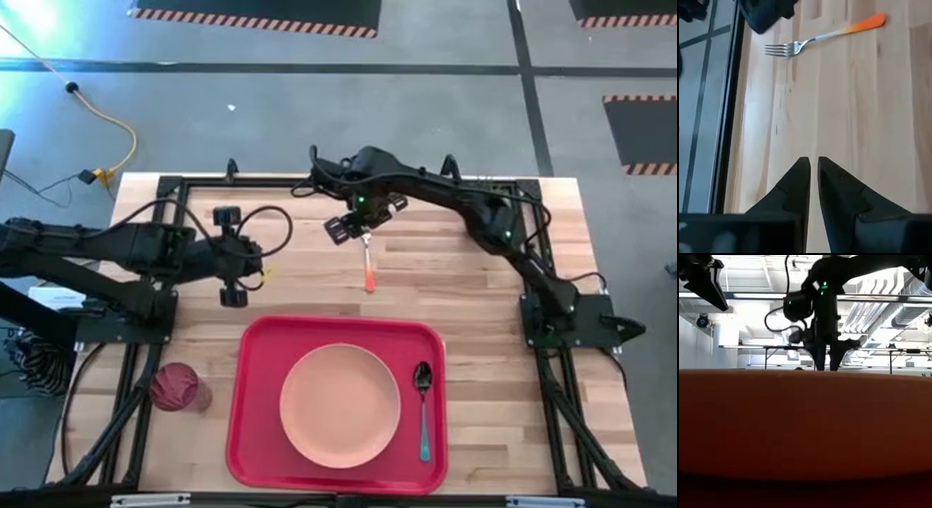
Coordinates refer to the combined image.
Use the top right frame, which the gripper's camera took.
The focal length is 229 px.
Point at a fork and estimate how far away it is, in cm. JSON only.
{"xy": [821, 35], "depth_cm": 38.7}
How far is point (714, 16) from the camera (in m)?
2.25
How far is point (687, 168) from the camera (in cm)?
194.7
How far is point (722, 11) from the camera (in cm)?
218.6
